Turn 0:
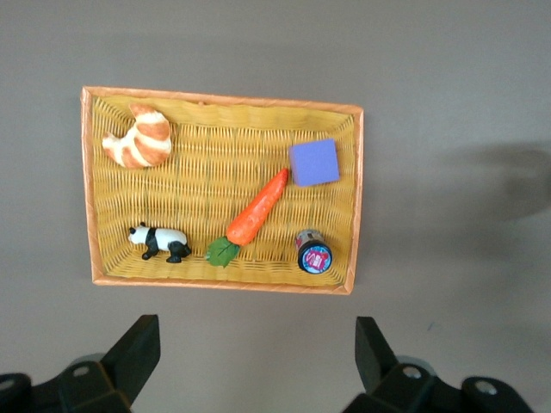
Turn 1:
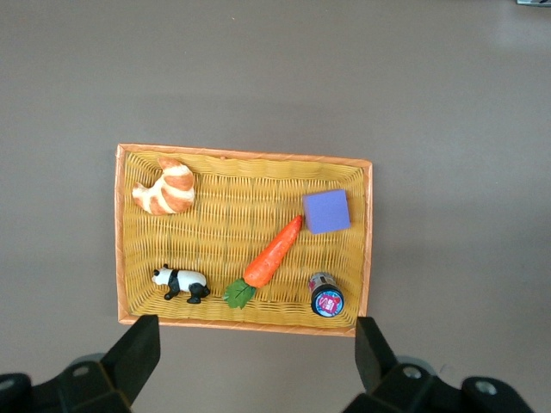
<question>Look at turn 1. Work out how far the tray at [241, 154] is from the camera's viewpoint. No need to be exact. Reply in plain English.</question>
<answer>20 inches, roughly.</answer>
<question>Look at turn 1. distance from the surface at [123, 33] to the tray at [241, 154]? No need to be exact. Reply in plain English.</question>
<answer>approx 12 inches</answer>
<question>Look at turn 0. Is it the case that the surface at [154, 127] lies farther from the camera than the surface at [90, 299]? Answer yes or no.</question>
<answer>No</answer>
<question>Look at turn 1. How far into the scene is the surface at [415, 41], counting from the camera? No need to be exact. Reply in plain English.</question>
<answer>The surface at [415, 41] sits about 22 inches away.</answer>
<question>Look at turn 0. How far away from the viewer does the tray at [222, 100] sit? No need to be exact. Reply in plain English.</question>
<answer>Somewhere near 18 inches.</answer>
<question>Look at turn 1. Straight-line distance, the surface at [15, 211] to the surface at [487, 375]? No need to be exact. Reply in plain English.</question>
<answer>I'd say 35 inches.</answer>
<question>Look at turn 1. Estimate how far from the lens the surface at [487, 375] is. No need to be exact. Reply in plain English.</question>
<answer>I'd estimate 24 inches.</answer>
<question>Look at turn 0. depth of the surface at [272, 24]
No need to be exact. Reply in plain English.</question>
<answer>About 20 inches.</answer>
